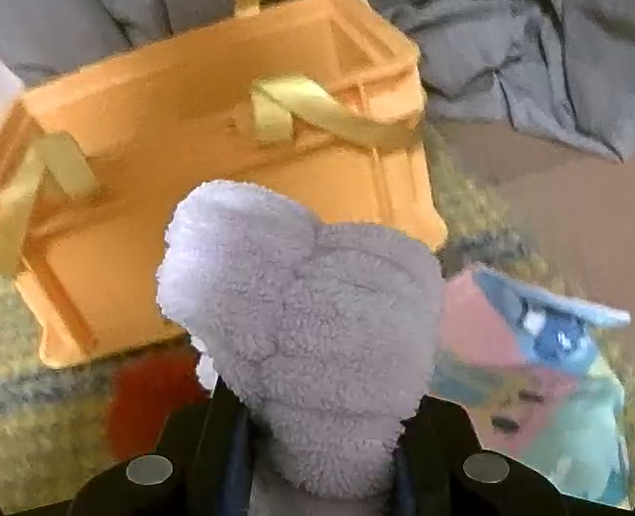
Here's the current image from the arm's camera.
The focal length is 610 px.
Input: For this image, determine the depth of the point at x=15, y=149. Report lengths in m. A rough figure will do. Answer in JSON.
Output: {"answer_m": 0.40}
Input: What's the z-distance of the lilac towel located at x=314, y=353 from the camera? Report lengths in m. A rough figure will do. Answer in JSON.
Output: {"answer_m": 0.09}
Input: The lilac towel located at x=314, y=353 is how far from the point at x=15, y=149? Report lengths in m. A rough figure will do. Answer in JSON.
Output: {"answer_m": 0.39}
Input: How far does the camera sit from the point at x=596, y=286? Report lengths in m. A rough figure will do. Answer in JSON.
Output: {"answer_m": 0.35}
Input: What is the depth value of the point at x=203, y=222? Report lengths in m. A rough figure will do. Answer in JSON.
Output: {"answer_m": 0.11}
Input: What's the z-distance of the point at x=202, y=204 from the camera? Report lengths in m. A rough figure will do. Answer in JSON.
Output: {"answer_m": 0.11}
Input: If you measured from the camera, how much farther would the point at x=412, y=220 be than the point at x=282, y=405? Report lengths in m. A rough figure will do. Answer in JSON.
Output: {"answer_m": 0.29}
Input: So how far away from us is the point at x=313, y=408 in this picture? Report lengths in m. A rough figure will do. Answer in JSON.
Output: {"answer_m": 0.09}
